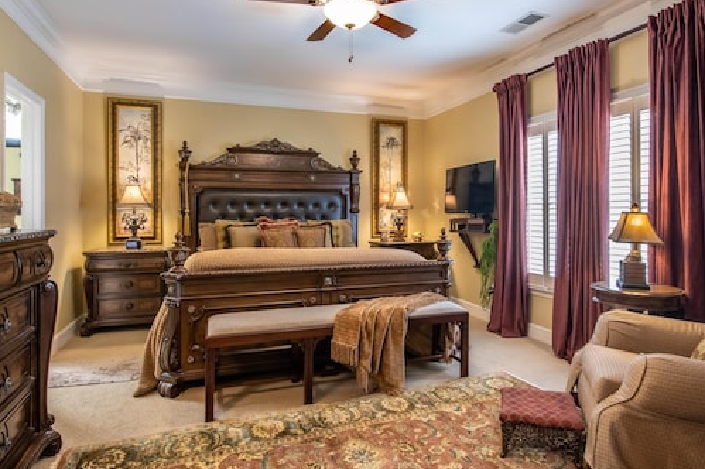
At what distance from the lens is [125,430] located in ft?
8.58

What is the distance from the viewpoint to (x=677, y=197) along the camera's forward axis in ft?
9.35

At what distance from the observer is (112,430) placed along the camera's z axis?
2.62 meters

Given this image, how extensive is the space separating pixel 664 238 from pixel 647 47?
147cm

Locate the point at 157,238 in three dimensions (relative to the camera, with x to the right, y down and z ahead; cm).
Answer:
(-242, 3, 537)

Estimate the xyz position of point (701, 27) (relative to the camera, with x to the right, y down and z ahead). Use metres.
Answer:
(2.32, -1.38, 2.66)

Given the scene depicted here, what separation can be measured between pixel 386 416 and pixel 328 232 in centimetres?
305

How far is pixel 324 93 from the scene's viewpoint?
593 cm

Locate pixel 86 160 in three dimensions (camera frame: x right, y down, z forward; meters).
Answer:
(-3.13, -0.89, 5.09)

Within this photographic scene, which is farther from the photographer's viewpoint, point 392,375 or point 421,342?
point 421,342

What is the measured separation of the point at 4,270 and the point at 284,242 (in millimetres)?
3031

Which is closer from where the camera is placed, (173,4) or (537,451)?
(537,451)

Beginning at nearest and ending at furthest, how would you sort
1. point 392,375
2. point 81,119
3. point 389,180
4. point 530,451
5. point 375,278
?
point 530,451 → point 392,375 → point 375,278 → point 81,119 → point 389,180

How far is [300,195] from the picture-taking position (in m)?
5.83

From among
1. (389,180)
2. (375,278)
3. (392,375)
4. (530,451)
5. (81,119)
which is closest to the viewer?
(530,451)

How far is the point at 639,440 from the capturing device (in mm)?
1793

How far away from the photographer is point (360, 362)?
116 inches

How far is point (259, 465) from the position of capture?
221 cm

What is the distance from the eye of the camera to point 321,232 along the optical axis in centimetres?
527

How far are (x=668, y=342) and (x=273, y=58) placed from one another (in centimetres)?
431

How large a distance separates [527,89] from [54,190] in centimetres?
484

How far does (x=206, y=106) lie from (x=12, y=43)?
2.41 metres
